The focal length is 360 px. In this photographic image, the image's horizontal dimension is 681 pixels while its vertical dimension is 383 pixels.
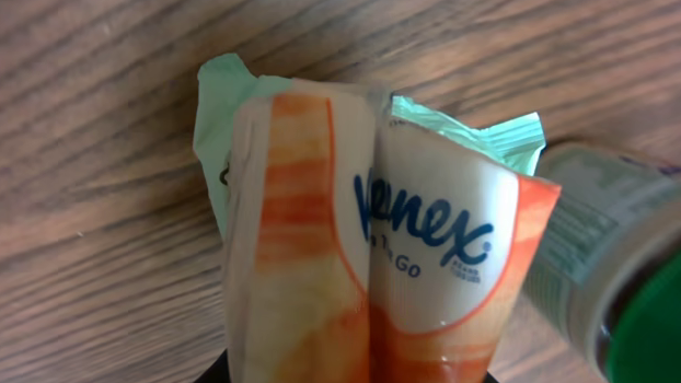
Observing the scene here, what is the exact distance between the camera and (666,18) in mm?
123

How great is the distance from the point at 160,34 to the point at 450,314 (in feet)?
0.346

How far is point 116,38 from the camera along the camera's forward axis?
10.0 centimetres

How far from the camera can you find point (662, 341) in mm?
79

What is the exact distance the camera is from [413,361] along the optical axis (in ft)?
0.206

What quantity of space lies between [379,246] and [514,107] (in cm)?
8.8

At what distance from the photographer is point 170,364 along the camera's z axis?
0.150 meters

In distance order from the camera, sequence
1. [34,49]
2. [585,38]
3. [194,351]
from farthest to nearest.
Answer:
[194,351]
[585,38]
[34,49]

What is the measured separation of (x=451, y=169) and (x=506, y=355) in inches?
6.29

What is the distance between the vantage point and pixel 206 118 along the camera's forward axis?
106 mm

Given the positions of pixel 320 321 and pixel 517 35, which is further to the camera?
pixel 517 35

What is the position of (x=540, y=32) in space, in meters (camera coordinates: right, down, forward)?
(0.067, -0.053, 0.118)

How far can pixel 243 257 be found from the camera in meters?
0.066

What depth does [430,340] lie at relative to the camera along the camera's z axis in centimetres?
6.6

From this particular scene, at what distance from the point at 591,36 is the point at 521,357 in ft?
0.503

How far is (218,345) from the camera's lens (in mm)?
150

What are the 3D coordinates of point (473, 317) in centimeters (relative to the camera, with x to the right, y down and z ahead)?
(2.5, 2.3, 6.6)

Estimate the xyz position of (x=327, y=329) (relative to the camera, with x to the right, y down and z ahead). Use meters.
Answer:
(-0.002, 0.026, 0.066)

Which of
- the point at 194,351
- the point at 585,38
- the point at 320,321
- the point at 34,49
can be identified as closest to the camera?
the point at 320,321

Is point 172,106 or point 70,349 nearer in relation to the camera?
point 172,106

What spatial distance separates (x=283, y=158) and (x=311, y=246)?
0.017 m

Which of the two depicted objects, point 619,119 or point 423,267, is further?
point 619,119

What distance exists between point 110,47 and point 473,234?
109mm
